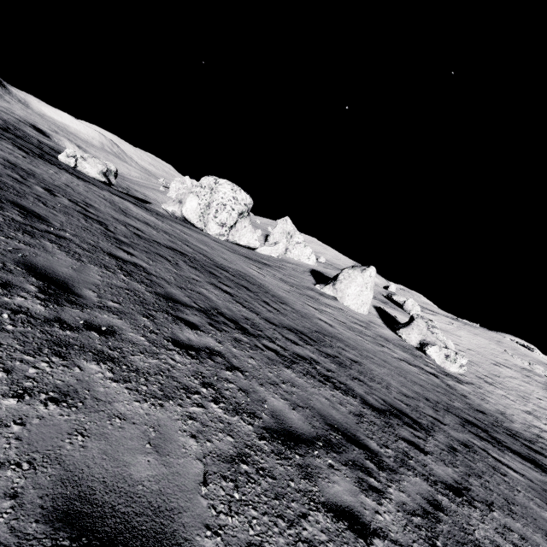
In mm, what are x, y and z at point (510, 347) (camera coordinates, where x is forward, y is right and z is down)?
(41844, 36286, 11311)

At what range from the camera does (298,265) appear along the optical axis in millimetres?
44688

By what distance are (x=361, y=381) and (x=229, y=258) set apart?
1421cm

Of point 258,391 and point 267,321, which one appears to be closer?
point 258,391

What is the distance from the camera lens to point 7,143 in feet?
58.4

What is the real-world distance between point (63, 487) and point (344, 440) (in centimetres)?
414

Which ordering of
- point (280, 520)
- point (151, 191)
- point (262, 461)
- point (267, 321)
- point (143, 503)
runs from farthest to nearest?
point (151, 191)
point (267, 321)
point (262, 461)
point (280, 520)
point (143, 503)

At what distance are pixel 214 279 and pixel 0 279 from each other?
25.1ft

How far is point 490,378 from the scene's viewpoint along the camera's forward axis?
25734 mm

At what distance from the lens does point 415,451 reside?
5.99 m

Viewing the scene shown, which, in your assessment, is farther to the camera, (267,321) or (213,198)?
(213,198)

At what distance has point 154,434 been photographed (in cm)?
271

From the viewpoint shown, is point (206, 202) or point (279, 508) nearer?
point (279, 508)

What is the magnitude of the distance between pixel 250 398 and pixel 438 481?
13.7 feet

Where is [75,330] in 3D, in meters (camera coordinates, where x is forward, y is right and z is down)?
(3.53, -2.55, 0.73)

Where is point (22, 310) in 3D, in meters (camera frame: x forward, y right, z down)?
(3.35, -3.07, 0.46)

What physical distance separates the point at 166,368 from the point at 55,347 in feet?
4.32

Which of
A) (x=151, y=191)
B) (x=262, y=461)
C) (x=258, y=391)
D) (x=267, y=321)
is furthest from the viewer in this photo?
(x=151, y=191)

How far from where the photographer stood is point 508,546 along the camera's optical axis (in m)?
4.45

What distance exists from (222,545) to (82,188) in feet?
61.3

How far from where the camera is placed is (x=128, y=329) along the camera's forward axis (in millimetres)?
4230

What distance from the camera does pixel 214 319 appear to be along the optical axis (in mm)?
6895

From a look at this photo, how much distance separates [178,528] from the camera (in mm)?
2057
